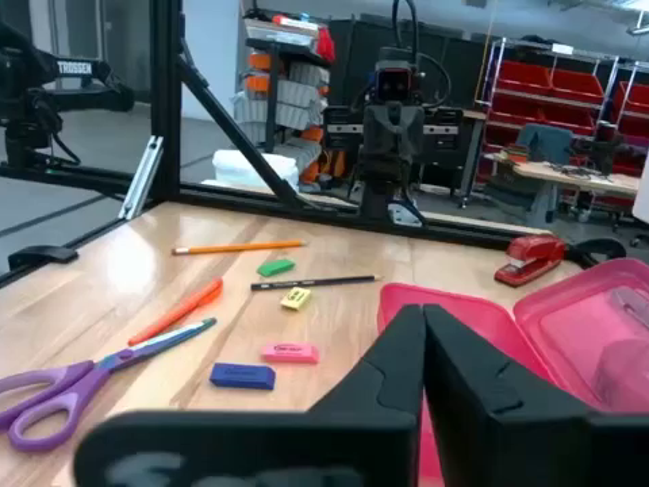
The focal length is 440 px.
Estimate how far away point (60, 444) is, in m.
0.271
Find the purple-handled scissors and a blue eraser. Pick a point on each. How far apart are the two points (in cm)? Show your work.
Purple-handled scissors: at (75, 380), depth ~ 31.4 cm
Blue eraser: at (231, 374), depth ~ 35.0 cm
Difference in the image plane ~ 10.2 cm
Depth difference = 35.0 - 31.4 = 3.6 cm
Distance = sqrt(difference in the image plane**2 + depth difference**2) = sqrt(10.2**2 + 3.6**2) = 10.8 cm
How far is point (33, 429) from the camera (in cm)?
27.8
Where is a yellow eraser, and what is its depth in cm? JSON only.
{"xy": [298, 296], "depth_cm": 49.4}
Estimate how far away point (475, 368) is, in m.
0.071
